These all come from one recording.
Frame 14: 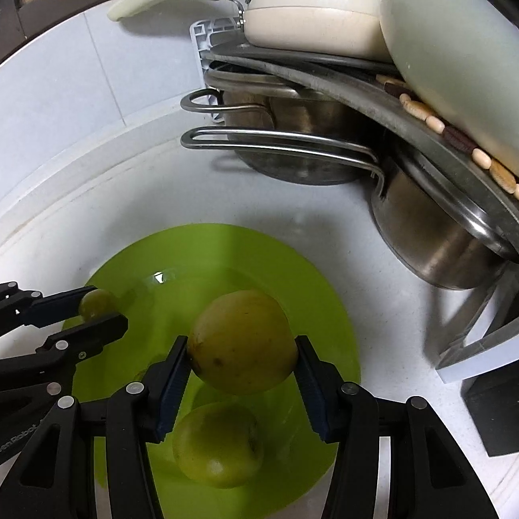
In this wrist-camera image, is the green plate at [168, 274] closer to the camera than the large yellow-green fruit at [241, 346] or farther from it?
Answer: farther
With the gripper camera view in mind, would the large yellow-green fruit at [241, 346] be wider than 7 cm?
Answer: no
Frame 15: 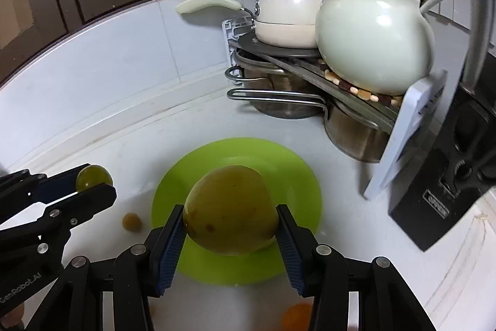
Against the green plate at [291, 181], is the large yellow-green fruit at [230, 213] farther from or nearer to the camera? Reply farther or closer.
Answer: closer
